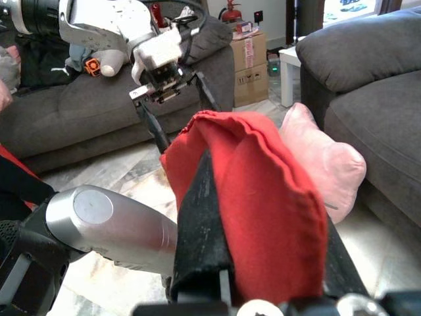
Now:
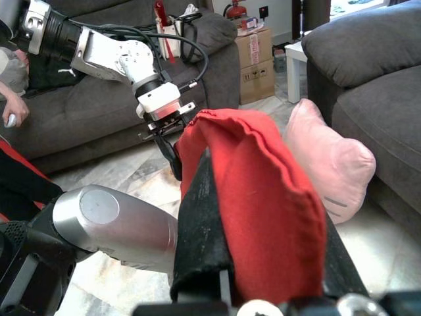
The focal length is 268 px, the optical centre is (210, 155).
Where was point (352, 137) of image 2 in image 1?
[343, 141]
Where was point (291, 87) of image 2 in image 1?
[285, 91]
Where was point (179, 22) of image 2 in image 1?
[175, 23]
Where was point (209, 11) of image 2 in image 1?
[205, 14]
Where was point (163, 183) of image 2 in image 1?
[156, 184]
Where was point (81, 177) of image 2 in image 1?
[73, 177]
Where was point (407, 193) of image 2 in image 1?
[396, 197]
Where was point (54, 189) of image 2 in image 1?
[45, 189]
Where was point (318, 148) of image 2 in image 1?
[311, 151]
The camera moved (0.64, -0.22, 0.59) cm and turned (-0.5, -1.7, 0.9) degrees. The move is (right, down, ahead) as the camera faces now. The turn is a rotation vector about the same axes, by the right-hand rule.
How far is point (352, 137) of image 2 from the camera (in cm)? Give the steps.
Match in image 1: (343, 141)
Lens distortion: small
Without the rotation = (343, 141) rotated by (0.5, 1.7, -0.9) degrees = (353, 136)
Parallax in x = 353 - 352 = 1 px, too small to triangulate
Estimated depth ≈ 79.6 cm
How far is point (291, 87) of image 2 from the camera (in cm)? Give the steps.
Match in image 1: (285, 91)
Lens distortion: small
Without the rotation = (285, 91) rotated by (0.5, 1.7, -0.9) degrees = (293, 87)
Parallax in x = 293 - 291 = 2 px, too small to triangulate
Estimated depth ≈ 145.6 cm
